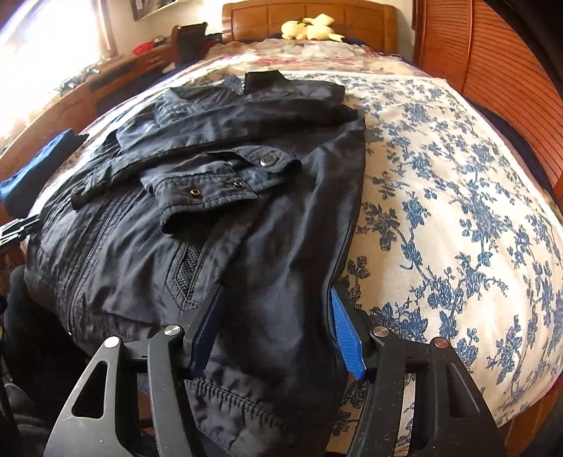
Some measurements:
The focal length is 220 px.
What's the range from the camera to the flowered bedspread at (457, 211)?
1) 8 cm
2) 4 cm
3) 16 cm
=> 3
Compared to the spot at pixel (191, 347), how much farther from the lens is the spot at pixel (135, 128)?
1) 29 cm
2) 7 cm
3) 12 cm
4) 18 cm
=> 1
Along the viewing direction, how far away is the spot at pixel (345, 107)?
1) 26 cm
2) 79 cm
3) 45 cm
=> 1
